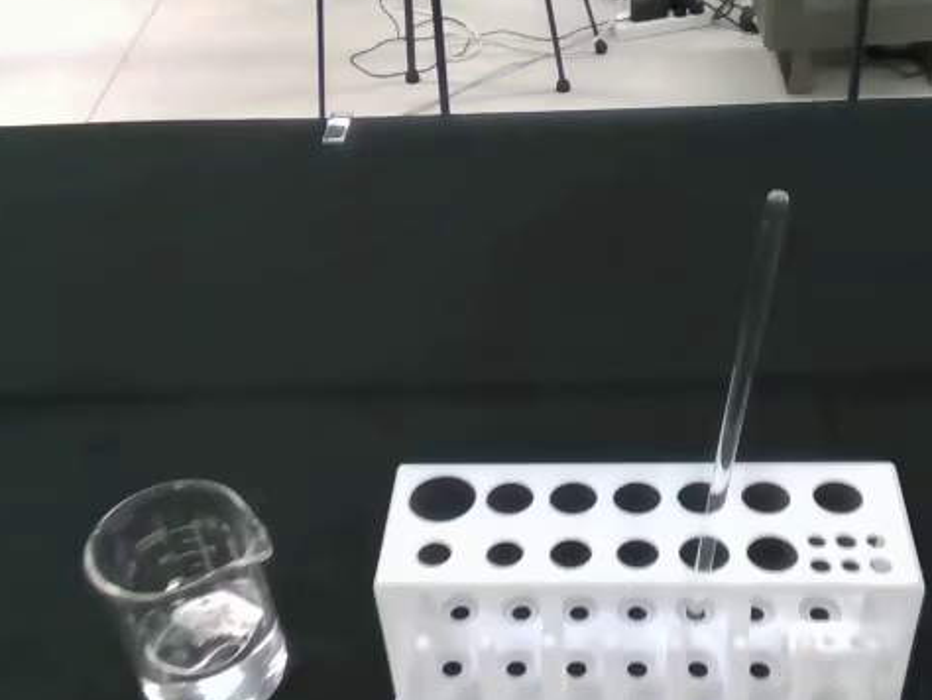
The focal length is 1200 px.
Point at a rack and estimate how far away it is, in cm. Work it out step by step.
Position in the image: (649, 624)
Edge pixels: (380, 617), (917, 617)
Apparent span = 917 - 380 = 537 px
Actual span ~ 22.6 cm
Depth = focal length * actual span / apparent span = 1200 * 22.6 / 537 = 50.5 cm
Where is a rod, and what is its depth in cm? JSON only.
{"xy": [742, 356], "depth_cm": 47.2}
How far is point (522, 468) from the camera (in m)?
0.55
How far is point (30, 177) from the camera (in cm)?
93.5
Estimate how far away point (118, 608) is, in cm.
49.8
